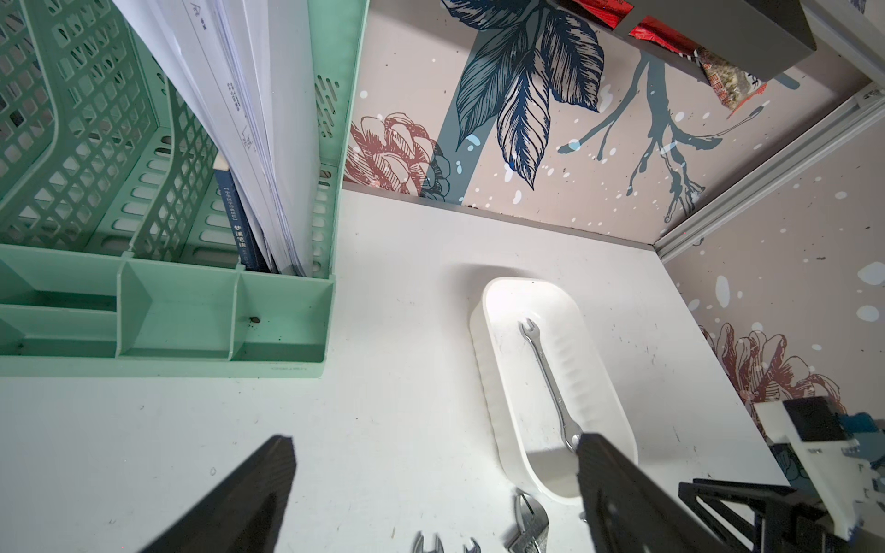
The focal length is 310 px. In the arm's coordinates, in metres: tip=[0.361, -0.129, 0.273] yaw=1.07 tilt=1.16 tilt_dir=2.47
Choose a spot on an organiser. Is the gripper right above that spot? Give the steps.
Organiser: pixel (130, 296)
Spot straight below the gripper: (334, 499)
Offset right in the image ≈ -0.200 m
Offset up in the image ≈ 0.125 m
Image right, in the arm's axes = (cos(yaw), sin(yaw)) = (cos(1.07), sin(1.07)) = (0.480, 0.877)
Image up, in the arm's axes = (-sin(yaw), cos(yaw)) = (-0.877, 0.480)
Move = offset right × image right + offset up × image up = -0.200 × (0.480, 0.877) + 0.125 × (-0.877, 0.480) = (-0.206, -0.115) m
New position = tip + move = (0.361, -0.129) + (-0.206, -0.115) = (0.155, -0.244) m
Length of the move = √((-0.206)² + (-0.115)²) = 0.236 m
Lined up (within 0.02 m)? 0.236 ≥ 0.02, so no
